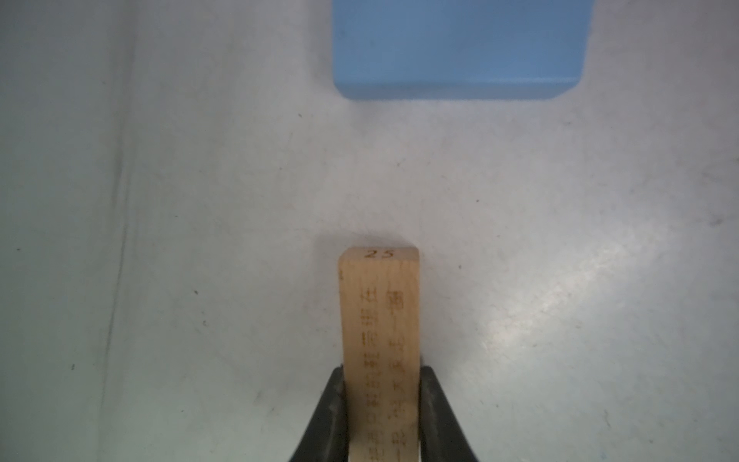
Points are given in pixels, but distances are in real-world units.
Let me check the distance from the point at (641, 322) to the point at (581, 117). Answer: Approximately 6.3 cm.
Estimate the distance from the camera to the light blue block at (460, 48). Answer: Approximately 6.0 cm.
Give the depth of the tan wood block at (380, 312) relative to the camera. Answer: Approximately 7.5 cm.
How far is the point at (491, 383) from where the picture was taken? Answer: Approximately 9.2 cm.
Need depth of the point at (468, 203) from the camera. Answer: Approximately 7.9 cm.
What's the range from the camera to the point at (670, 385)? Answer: Approximately 8.5 cm.
